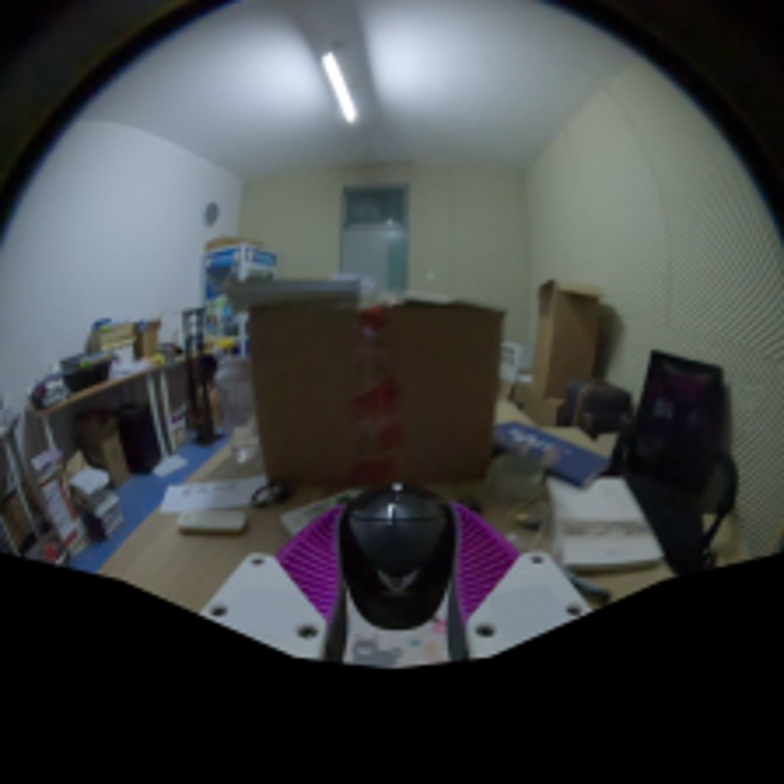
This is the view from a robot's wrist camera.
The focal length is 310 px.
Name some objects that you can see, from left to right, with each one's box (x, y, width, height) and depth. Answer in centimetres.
brown cardboard box: [133, 318, 28, 42], 182.9 cm
white paper sheet: [161, 476, 105, 38], 48.0 cm
clear plastic bottle: [217, 354, 42, 108], 55.7 cm
brown cardboard box: [248, 304, 256, 182], 48.6 cm
clear glass cup: [486, 452, 56, 56], 46.5 cm
blue book: [494, 424, 115, 62], 54.9 cm
brown cardboard box: [514, 382, 50, 45], 202.1 cm
brown cardboard box: [532, 280, 70, 119], 179.1 cm
white book: [546, 476, 116, 94], 34.7 cm
black bag: [560, 378, 74, 60], 146.9 cm

